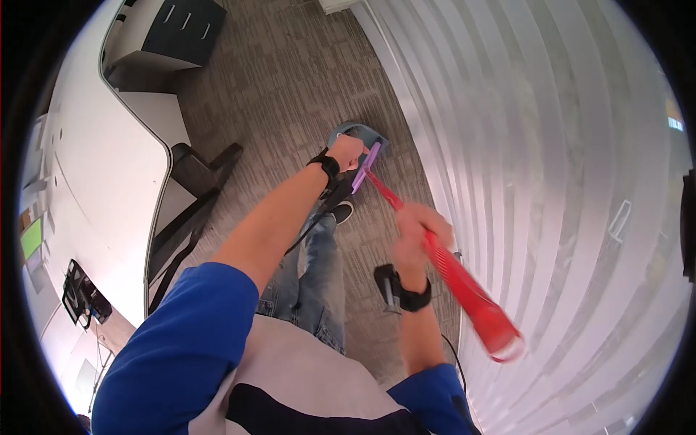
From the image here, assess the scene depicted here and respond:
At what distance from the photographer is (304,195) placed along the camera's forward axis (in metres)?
0.29

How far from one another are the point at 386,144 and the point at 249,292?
3.461 ft

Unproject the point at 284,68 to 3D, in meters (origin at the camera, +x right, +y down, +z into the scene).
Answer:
(-0.378, -0.798, 0.882)

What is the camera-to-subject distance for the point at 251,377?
14.3cm

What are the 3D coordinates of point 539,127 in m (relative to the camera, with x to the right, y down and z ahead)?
(0.424, -0.231, 0.359)

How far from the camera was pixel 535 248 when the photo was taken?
0.52 m

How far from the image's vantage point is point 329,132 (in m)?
1.04

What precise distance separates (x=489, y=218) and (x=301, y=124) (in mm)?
968

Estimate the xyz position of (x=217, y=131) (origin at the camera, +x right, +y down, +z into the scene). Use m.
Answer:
(-0.774, -0.516, 0.955)

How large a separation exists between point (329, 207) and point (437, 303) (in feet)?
4.86

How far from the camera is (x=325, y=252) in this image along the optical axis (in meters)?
0.83

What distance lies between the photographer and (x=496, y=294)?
851mm

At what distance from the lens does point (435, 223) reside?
0.24 metres

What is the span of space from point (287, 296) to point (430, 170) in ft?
3.13

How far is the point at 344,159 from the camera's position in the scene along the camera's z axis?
0.39 meters

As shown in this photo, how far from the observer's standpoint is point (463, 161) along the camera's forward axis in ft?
2.78
